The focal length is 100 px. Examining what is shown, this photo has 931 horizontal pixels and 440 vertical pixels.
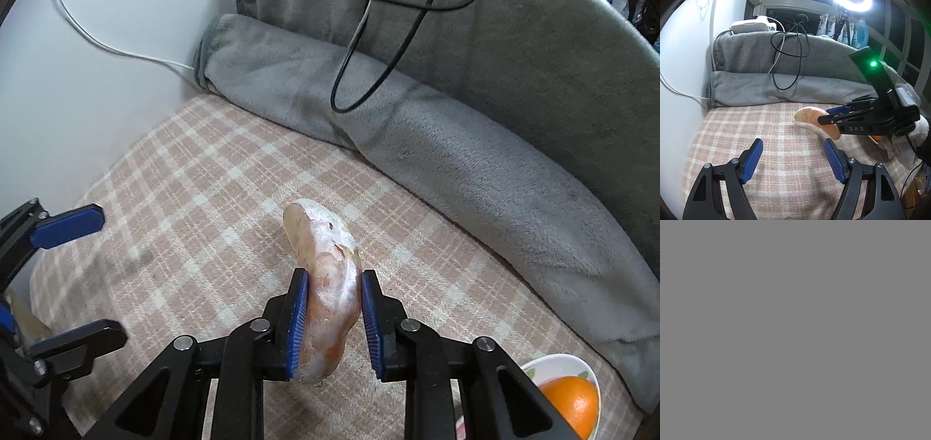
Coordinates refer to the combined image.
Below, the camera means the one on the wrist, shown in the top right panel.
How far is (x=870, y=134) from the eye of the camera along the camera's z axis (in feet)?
0.321

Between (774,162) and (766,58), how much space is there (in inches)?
10.73

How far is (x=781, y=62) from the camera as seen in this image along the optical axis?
28.6 cm

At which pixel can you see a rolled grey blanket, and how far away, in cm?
[756, 89], 27.5 cm

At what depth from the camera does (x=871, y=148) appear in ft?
0.669

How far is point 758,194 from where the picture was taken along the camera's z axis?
0.118m

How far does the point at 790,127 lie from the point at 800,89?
118 millimetres

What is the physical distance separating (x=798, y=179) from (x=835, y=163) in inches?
4.01

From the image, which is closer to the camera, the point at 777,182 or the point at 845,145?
the point at 777,182

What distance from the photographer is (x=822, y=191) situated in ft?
0.433

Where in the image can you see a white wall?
(680, 67)

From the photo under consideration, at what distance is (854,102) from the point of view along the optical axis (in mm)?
174

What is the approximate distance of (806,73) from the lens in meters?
0.315

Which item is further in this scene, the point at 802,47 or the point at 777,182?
the point at 802,47

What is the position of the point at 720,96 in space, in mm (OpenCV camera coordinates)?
(-208, -46, 240)

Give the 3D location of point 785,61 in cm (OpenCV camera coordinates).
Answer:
(-2.3, -15.1, 28.4)

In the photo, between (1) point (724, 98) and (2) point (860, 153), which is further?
(1) point (724, 98)

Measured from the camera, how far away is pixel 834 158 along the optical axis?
8.3 centimetres

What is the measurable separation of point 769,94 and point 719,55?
0.697 ft
